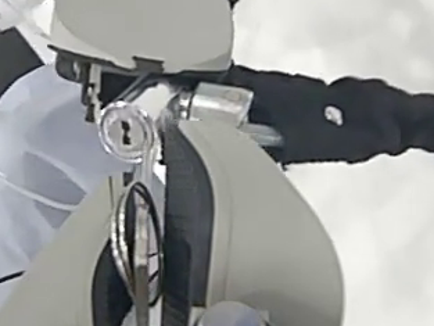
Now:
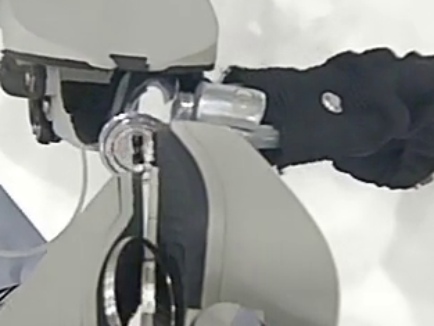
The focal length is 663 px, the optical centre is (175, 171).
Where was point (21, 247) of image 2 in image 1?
hidden
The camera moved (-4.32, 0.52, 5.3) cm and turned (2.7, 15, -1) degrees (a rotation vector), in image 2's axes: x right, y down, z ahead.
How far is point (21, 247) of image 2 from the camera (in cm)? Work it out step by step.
In image 1: hidden, so can't triangulate
Estimated depth ~ 66.9 cm
